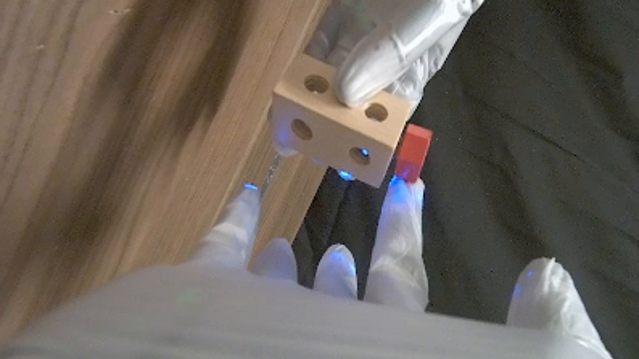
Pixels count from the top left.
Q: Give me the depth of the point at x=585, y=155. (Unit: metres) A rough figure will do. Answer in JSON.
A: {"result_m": 0.66}
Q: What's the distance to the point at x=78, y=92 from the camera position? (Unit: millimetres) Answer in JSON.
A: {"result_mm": 210}
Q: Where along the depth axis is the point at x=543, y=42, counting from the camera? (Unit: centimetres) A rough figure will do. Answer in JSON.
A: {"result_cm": 71}
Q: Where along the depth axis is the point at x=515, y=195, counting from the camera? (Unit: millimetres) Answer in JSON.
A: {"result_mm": 665}
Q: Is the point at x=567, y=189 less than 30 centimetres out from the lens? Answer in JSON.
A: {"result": false}
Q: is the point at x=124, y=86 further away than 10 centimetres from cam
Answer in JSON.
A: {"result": true}
